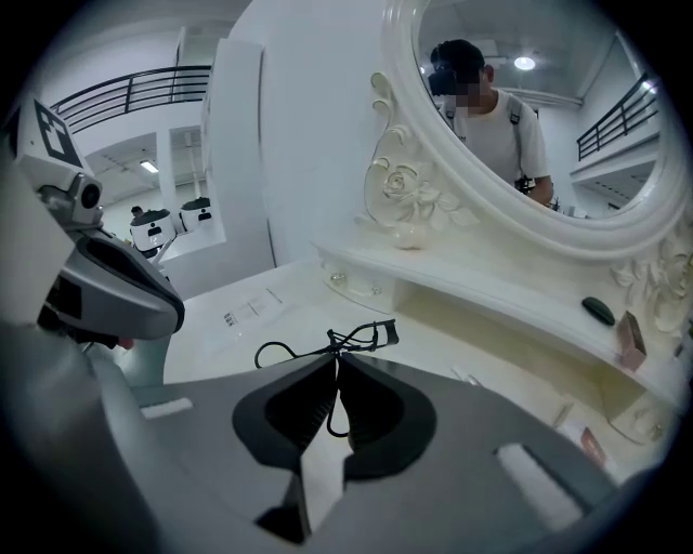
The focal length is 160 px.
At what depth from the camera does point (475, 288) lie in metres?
0.141

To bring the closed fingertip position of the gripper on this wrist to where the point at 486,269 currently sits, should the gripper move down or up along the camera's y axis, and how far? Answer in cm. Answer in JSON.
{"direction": "up", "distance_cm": 5.7}

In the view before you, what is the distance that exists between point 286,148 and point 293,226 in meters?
0.323

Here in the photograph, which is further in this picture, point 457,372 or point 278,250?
point 278,250

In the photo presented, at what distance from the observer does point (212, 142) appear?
1.699ft

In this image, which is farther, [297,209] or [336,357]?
[297,209]

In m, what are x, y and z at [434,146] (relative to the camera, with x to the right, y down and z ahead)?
(0.136, -0.187, 0.187)

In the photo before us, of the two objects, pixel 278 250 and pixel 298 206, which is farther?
pixel 278 250

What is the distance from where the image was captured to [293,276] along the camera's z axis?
36.2cm

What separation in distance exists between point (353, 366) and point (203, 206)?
242.2 centimetres

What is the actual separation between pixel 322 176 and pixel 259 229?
0.559m

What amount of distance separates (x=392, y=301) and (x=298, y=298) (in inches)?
6.41

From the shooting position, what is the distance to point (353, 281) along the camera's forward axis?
25.7cm

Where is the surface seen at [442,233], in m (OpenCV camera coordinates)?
(0.163, -0.065, 0.240)

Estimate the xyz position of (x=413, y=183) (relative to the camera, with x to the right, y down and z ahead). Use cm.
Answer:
(11.5, -14.8, 23.7)

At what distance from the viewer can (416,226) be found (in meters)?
0.234

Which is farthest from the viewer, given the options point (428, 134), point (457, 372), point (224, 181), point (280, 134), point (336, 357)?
point (224, 181)

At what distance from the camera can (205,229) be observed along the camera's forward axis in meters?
1.130

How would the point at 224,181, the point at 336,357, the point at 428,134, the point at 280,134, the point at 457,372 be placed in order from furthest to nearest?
the point at 224,181 → the point at 280,134 → the point at 428,134 → the point at 457,372 → the point at 336,357

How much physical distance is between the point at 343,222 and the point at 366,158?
0.177 m

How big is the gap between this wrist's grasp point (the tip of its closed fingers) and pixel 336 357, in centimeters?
0.6

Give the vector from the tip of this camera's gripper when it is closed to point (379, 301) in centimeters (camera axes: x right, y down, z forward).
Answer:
(6.2, -1.1, 13.3)

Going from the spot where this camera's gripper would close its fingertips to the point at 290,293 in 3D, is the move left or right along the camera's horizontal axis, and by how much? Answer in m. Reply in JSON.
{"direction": "left", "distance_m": 0.091}

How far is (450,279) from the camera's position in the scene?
15.9cm

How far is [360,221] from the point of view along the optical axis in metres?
0.356

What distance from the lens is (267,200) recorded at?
30.81 inches

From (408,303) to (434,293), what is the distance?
0.060m
